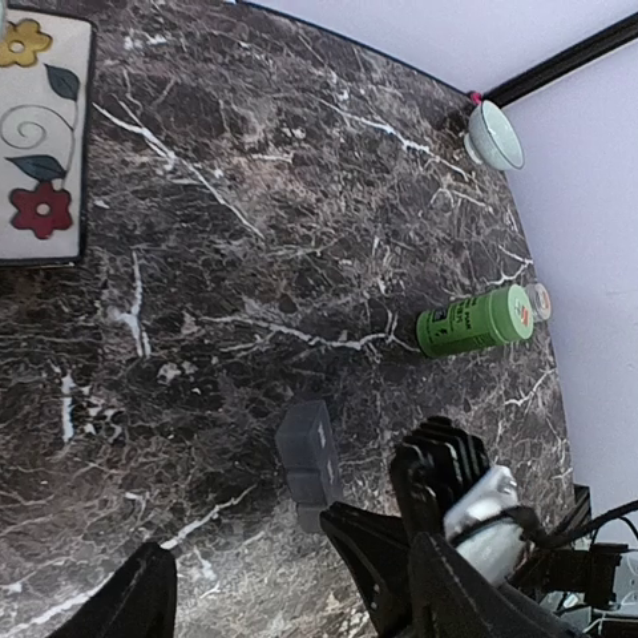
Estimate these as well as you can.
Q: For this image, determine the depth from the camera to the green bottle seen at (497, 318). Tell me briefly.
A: It's roughly 36.0 centimeters from the lens.
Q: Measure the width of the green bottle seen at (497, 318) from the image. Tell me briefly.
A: Something like 4.7 centimeters.
